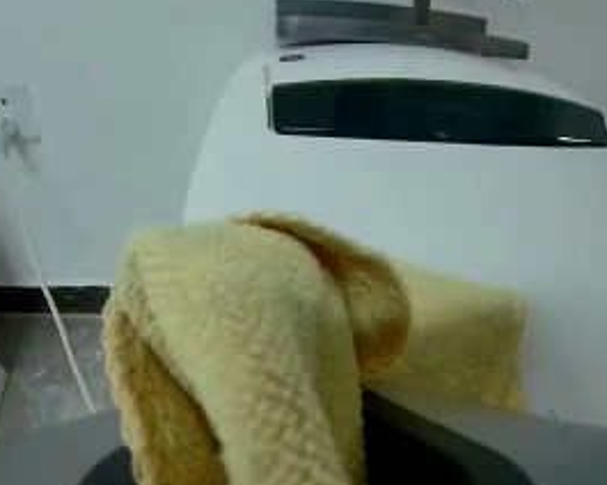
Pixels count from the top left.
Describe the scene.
A fuzzy yellow cloth is bunched up at the gripper in front of a large, smooth white object with a dark glossy strip near its top. A grey item rests on top of the white object. Behind it is a pale wall with a plugged-in white cable on the left, above a dark skirting and a grey floor.

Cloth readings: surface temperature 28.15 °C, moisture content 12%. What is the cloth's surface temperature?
28.15 °C

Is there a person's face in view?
No, there is no face in view.

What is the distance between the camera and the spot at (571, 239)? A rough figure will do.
The depth is 175 millimeters.

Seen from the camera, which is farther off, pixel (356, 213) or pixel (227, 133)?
Pixel (227, 133) is farther.

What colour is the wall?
Pale grey-white

